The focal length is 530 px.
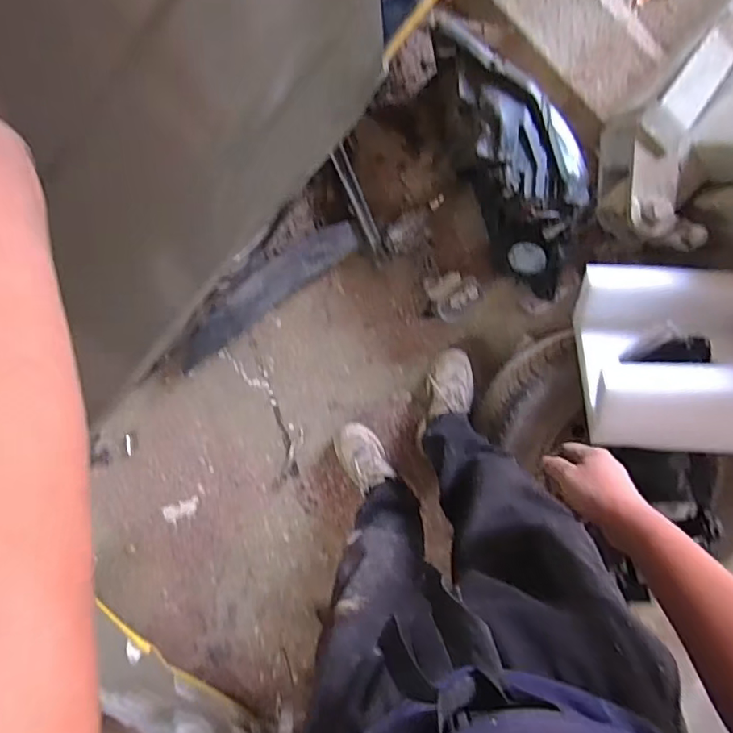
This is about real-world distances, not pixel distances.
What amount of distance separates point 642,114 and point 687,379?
49.4cm

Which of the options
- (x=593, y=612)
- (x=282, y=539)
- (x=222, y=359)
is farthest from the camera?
(x=282, y=539)

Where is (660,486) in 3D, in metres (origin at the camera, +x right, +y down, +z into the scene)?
(0.514, 0.202, 0.967)

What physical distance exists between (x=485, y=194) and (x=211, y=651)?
1.364 m

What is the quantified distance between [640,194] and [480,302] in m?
0.392

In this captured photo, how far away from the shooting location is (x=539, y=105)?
3.183 feet

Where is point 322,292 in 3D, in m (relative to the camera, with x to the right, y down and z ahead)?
(-0.106, -0.184, 1.229)

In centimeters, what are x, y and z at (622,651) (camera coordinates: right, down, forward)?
(25.2, 27.7, 56.1)

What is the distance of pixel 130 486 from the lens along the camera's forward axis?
52.85 inches

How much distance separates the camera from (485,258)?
3.928 feet

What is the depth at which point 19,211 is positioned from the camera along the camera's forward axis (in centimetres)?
25.8

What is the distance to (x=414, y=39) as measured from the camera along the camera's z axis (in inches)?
43.34

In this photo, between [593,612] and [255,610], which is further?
[255,610]

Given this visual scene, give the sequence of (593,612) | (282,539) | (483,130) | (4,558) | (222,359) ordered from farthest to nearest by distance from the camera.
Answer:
(282,539) → (222,359) → (483,130) → (593,612) → (4,558)

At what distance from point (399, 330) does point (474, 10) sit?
0.722 metres

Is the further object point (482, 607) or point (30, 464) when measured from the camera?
point (482, 607)

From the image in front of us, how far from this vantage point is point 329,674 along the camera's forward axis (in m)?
0.664

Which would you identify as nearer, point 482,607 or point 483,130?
point 482,607

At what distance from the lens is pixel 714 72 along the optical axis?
0.995 meters

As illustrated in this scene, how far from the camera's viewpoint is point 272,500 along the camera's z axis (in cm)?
137.2

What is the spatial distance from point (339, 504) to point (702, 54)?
1.260 metres

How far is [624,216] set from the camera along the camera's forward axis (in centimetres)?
103.2

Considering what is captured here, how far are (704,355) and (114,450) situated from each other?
4.214 ft
